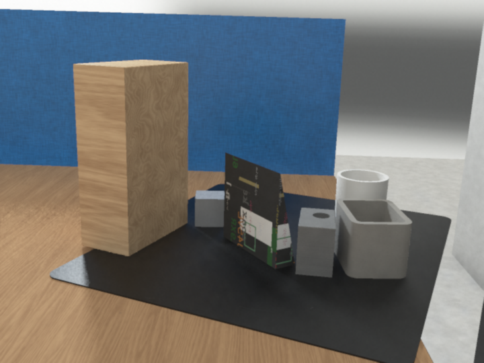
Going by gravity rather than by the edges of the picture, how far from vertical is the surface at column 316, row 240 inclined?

0 deg

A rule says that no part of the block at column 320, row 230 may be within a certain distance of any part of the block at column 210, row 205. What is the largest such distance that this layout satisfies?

13.6 cm

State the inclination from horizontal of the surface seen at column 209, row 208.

90 deg

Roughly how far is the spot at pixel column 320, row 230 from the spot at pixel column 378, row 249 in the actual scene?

7.3 cm

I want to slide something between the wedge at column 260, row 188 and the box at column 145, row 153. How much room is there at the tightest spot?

7.2 cm

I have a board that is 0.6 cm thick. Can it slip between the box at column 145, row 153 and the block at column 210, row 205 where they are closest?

yes

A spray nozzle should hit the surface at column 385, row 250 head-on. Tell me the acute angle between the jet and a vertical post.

90 deg

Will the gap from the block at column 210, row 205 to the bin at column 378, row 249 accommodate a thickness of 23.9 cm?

no

